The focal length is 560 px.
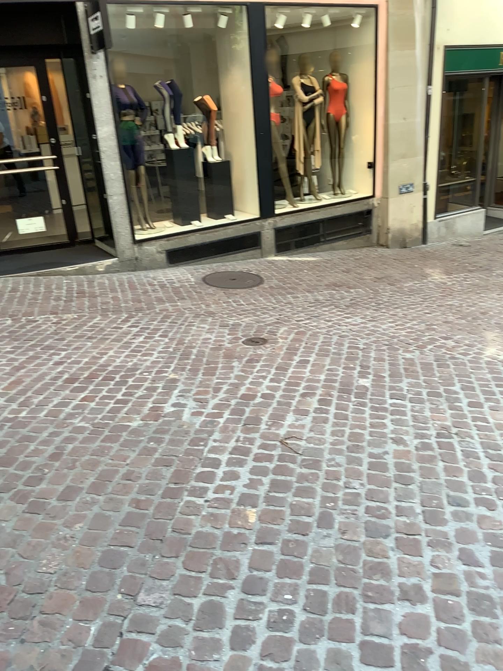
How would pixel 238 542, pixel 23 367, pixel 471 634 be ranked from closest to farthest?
1. pixel 471 634
2. pixel 238 542
3. pixel 23 367

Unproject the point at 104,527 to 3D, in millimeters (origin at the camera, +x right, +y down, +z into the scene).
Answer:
(-574, 751, 2166)

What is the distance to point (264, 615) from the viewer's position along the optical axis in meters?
1.76

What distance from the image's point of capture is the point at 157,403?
3.15 meters

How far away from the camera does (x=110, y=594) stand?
1.87 meters

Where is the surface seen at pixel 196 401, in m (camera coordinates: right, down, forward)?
(-0.32, 0.39, 3.18)

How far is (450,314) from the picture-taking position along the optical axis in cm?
487

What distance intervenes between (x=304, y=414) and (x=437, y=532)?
105cm

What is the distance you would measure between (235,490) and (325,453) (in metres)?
0.50

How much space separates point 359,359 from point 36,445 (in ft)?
6.98

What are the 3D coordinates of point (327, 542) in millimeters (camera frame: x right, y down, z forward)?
(276, 769, 2051)

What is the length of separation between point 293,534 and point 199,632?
1.69 ft

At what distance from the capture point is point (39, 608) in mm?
1842

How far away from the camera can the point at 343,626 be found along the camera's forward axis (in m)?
1.72

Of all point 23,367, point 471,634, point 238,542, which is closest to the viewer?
point 471,634

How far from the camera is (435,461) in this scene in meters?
2.55

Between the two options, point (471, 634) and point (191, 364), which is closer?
point (471, 634)

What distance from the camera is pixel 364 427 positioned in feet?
9.41

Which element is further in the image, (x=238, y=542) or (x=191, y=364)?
(x=191, y=364)

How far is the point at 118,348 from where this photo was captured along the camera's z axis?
4.05 meters

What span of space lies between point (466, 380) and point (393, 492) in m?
1.41

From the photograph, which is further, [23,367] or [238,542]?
[23,367]

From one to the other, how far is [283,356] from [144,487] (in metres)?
1.71
